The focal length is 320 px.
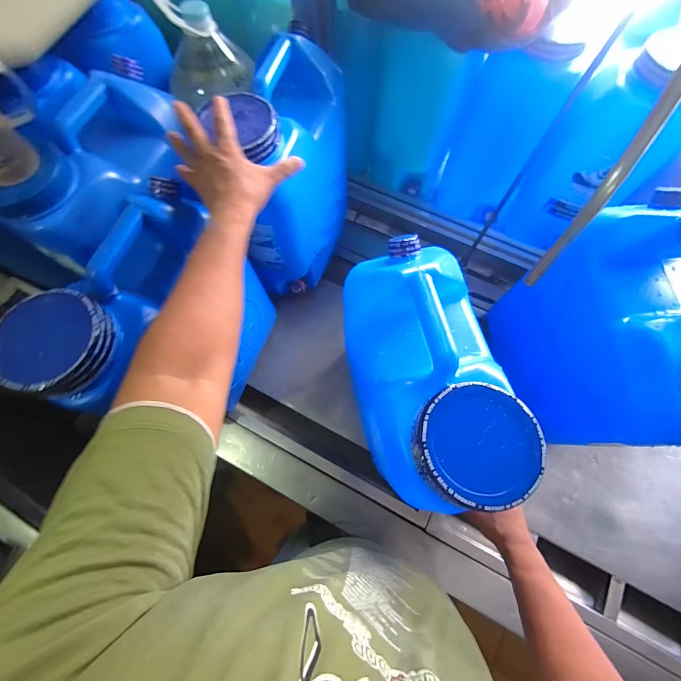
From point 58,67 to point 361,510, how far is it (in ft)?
3.132

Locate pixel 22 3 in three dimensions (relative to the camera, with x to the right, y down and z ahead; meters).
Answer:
(-0.414, -0.439, 0.417)

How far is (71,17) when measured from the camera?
0.476 metres

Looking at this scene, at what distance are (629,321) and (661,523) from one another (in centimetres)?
55.2

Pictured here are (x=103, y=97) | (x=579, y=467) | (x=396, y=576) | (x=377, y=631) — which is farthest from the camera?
(x=579, y=467)

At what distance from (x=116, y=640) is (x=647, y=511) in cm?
92.9

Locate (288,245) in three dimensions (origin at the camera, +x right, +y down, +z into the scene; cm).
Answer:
(-9.7, -17.8, 59.7)

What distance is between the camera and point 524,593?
39.2 centimetres

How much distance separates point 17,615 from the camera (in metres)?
0.146

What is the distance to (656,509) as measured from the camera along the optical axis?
0.663 m

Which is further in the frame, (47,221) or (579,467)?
(579,467)

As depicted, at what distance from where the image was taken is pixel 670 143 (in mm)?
561

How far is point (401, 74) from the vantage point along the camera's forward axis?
0.686 metres

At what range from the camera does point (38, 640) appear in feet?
0.442

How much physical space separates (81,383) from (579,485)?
88.7 cm

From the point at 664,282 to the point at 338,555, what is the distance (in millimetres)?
536

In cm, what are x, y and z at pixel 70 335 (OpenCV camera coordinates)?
(-33.2, -0.7, 39.5)

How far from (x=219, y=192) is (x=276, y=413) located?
51.9cm

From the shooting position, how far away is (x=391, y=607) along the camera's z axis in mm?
310

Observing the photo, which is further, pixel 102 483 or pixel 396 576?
pixel 396 576

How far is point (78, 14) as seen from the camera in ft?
1.587

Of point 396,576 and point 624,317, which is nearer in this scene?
point 396,576

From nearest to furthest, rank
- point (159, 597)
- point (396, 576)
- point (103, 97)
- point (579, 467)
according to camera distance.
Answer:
point (159, 597) < point (396, 576) < point (103, 97) < point (579, 467)
